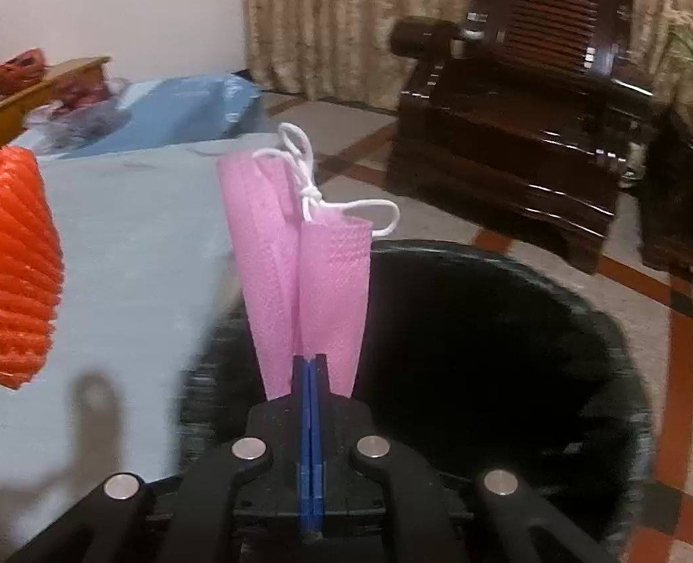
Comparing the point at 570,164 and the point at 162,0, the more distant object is the point at 162,0.
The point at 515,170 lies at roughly 113.0 cm from the camera.
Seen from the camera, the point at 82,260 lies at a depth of 40.3 cm.
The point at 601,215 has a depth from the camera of 102.4 cm.
